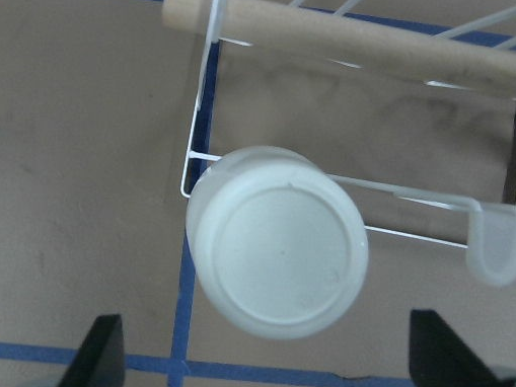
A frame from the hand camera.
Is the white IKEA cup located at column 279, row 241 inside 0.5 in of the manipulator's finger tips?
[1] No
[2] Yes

1

